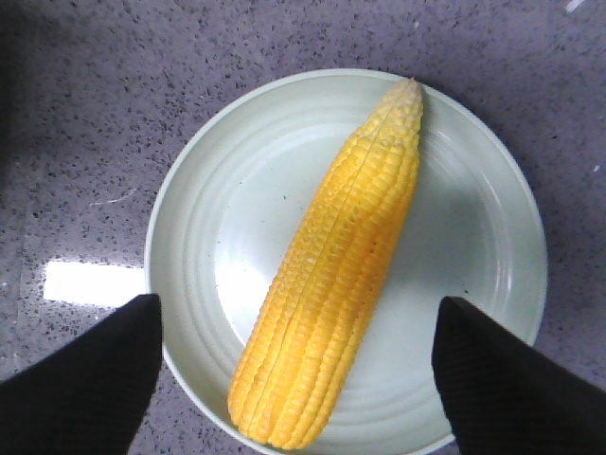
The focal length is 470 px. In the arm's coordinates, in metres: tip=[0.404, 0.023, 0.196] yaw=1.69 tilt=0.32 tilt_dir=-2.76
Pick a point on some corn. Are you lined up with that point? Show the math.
Corn: pixel (325, 289)
Where the gripper would land: (315, 266)
Error right in the image ≈ 0.005 m
Error up in the image ≈ -0.010 m
Image right, in the arm's axes = (cos(yaw), sin(yaw)) = (cos(1.69), sin(1.69)) = (-0.119, 0.993)
Image up, in the arm's axes = (-sin(yaw), cos(yaw)) = (-0.993, -0.119)
Move = error right × image right + error up × image up = 0.005 × (-0.119, 0.993) + (-0.010) × (-0.993, -0.119) = (0.009, 0.006) m
New position = tip + move = (0.404, 0.023) + (0.009, 0.006) = (0.413, 0.029) m
Distance to move = √(0.009² + 0.006²) = 0.011 m
Lined up (within 0.02 m)? 0.011 < 0.02, so yes
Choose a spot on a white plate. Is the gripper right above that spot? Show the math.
White plate: pixel (237, 191)
Where the gripper would land: (315, 266)
Error right in the image ≈ -0.044 m
Error up in the image ≈ 0.033 m
Image right, in the arm's axes = (cos(yaw), sin(yaw)) = (cos(1.69), sin(1.69)) = (-0.119, 0.993)
Image up, in the arm's axes = (-sin(yaw), cos(yaw)) = (-0.993, -0.119)
Move = error right × image right + error up × image up = -0.044 × (-0.119, 0.993) + 0.033 × (-0.993, -0.119) = (-0.028, -0.048) m
New position = tip + move = (0.404, 0.023) + (-0.028, -0.048) = (0.376, -0.025) m
Distance to move = √((-0.028)² + (-0.048)²) = 0.056 m
Lined up (within 0.02 m)? 0.056 ≥ 0.02, so no
